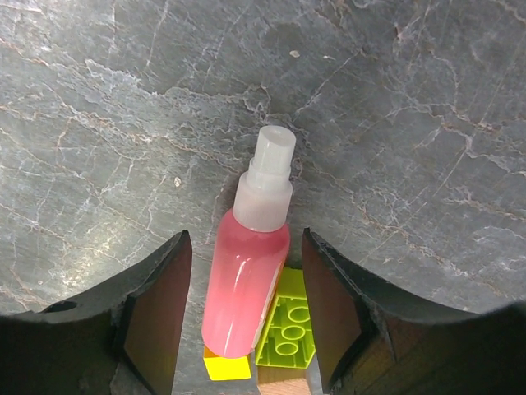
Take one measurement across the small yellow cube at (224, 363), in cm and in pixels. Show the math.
Real size ≈ 2.6 cm
Opposite edges: (205, 363), (249, 363)
Apparent size = 249 − 205 = 44 px
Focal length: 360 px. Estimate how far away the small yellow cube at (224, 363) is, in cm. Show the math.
Depth = focal length × real size / apparent size = 360 × 2.6 / 44 = 21.3 cm
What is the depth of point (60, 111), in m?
0.14
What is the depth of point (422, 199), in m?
0.17
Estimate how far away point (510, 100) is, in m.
0.14
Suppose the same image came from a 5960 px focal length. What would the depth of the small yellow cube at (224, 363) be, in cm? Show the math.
Depth = focal length × real size / apparent size = 5960 × 2.6 / 44 = 352.2 cm
